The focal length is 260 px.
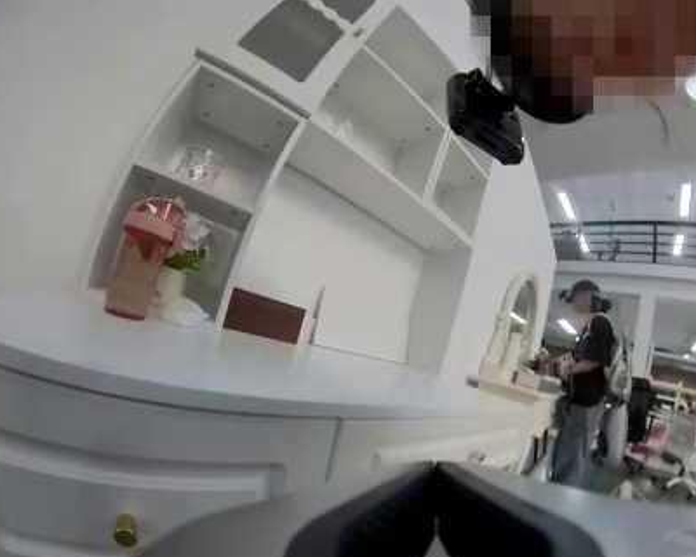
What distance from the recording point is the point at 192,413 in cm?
18.7

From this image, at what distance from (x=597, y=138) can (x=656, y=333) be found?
12.623 feet

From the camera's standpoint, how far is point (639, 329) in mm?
1985

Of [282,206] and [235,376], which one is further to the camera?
[282,206]

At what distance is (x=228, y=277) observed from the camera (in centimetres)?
54.2

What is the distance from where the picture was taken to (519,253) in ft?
5.16

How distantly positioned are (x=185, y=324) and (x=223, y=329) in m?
0.14

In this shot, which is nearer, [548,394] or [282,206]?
[282,206]

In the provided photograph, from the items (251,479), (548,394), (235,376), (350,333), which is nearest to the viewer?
(251,479)

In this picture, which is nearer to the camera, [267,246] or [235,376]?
[235,376]

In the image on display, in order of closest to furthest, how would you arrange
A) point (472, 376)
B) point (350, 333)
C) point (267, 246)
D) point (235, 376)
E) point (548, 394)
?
point (235, 376) < point (267, 246) < point (350, 333) < point (548, 394) < point (472, 376)

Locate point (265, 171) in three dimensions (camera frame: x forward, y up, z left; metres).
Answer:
(0.784, 0.310, 0.246)

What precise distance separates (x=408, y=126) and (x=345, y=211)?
0.39 m

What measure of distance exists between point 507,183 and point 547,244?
0.86m

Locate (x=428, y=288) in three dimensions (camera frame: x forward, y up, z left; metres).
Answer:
(1.032, -0.033, -0.324)

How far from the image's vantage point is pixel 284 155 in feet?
1.96

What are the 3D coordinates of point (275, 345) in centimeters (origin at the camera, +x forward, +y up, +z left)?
(56.9, -13.9, 16.0)

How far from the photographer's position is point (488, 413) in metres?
0.39

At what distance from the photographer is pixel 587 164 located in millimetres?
3643

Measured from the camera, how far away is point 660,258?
215.2cm

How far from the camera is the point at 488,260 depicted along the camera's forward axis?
53.59 inches

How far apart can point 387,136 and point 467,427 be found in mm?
1036

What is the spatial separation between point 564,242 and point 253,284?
4962 millimetres
